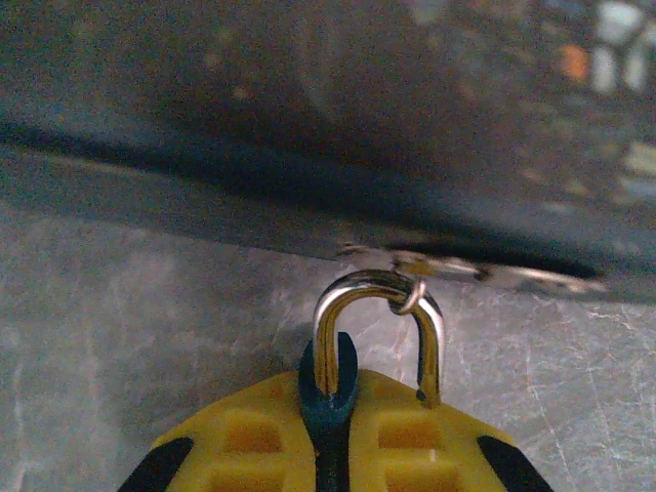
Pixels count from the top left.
What depth would a depth sensor at the camera report for the padlock at (328, 388)?
7.3 centimetres

From where this photo was taken, how far away is the spot at (233, 398)?
7.8 centimetres

How far is the spot at (137, 438) from where the picture was taken?
8.9 centimetres

How far away from the viewer does the spot at (273, 379) sit?
8.5 centimetres

Tell me how far into the scene the spot at (210, 358) sits, measured from the camera.
9.4 centimetres

